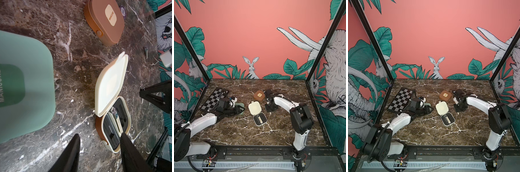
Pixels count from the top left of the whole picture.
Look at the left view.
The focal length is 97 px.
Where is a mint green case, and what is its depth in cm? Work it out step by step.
Position in the image: (8, 74)
Opposite edges: (10, 33), (10, 138)
Size in the image = 138 − 33 = 105 px
Real size ≈ 10.4 cm
Distance from the camera = focal length × real size / size in the image = 97 × 10.4 / 105 = 9.6 cm
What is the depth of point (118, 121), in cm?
24.4
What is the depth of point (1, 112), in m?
0.095
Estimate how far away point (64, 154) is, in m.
0.068
